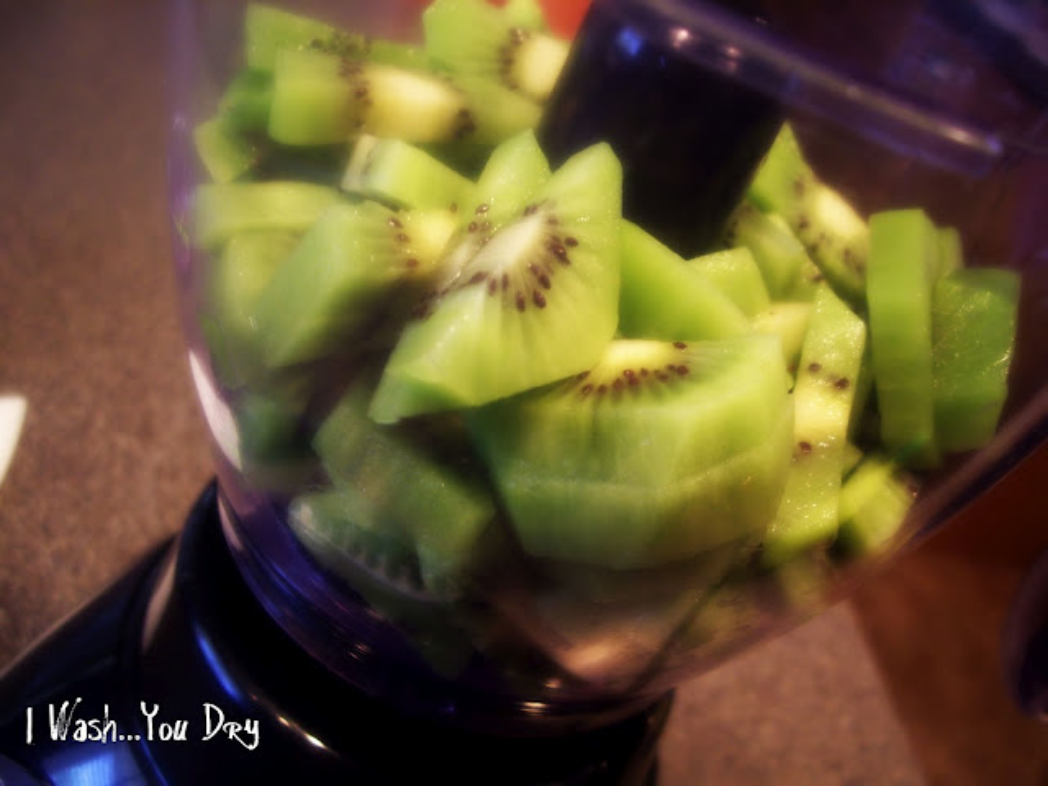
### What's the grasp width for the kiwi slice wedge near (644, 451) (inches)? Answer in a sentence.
To grasp the kiwi slice wedge near (644, 451), the gripper must open about 1.7 inches.

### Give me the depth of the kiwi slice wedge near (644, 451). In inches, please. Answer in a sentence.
The kiwi slice wedge near (644, 451) has a depth from the camera of 7.3 inches.

